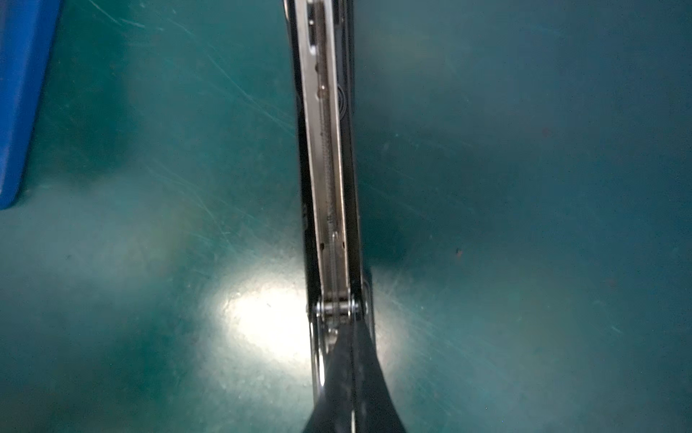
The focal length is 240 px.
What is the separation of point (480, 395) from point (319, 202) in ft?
0.421

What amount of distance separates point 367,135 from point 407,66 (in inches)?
1.33

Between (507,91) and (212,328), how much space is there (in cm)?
18.4

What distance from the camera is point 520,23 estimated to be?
0.108 m

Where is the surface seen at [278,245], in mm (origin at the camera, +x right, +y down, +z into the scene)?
(-36, 22, 123)

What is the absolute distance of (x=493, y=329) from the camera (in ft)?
0.407

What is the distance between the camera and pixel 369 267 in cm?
12.3

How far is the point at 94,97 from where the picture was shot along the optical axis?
11.8 cm

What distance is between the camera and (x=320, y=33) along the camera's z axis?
0.335ft

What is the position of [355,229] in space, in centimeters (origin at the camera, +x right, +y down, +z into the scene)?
(0.3, 1.3, 11.4)

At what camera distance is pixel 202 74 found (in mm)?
115

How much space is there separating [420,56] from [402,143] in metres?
0.037

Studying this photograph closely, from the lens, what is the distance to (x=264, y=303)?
0.415 ft

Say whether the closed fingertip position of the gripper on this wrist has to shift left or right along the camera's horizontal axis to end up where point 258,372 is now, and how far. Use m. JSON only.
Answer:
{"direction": "left", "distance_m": 0.047}

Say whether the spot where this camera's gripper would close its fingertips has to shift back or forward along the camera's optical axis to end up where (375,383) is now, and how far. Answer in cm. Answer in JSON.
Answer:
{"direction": "back", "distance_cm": 3.5}

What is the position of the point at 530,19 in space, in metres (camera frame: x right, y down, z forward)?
(0.081, -0.074, 0.107)

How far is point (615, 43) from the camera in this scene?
107 millimetres

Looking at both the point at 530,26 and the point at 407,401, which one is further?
the point at 407,401

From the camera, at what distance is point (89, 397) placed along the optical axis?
137 mm

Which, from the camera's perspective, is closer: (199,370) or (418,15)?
(418,15)

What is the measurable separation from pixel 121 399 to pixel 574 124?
27.0cm

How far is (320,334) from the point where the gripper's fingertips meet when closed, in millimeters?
28

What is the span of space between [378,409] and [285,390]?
0.349 ft

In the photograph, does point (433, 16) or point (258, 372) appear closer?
point (433, 16)

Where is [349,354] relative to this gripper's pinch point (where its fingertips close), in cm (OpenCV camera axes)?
(0.1, -0.5, -1.9)
